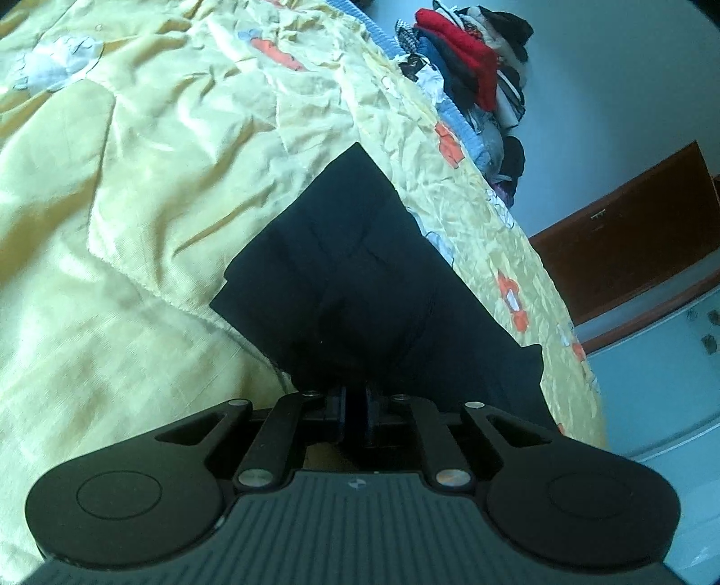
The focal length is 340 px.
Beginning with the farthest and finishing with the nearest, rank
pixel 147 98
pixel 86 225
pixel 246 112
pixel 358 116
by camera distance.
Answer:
pixel 358 116 > pixel 246 112 > pixel 147 98 > pixel 86 225

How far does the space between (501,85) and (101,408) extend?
2.17 meters

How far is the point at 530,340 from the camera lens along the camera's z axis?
422mm

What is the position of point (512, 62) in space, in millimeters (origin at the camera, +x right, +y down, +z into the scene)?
(979, -1498, 1517)

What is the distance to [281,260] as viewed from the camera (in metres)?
0.16

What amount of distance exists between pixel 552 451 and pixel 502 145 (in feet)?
7.21

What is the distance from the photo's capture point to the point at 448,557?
40 mm

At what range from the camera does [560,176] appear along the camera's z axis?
203.5 cm

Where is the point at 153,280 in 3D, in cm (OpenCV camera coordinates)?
(-8.0, -0.9, 11.6)

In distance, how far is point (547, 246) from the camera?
2.31 metres

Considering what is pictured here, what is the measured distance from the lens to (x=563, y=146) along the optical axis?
1904 millimetres

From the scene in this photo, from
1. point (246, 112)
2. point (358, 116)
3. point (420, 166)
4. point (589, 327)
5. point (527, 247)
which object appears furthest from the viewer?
point (589, 327)

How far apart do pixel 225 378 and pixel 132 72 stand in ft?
0.61

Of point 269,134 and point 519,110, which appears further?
point 519,110

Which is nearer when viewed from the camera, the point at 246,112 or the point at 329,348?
the point at 329,348

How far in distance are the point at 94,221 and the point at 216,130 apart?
9.2 cm

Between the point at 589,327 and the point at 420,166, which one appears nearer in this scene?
the point at 420,166

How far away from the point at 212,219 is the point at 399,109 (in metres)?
0.41

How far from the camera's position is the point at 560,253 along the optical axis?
228.6cm

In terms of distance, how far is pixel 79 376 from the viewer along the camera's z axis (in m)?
0.08

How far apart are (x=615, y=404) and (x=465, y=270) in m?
1.32

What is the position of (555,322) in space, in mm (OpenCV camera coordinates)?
(402, 39, 591)

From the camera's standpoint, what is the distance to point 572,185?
6.643ft
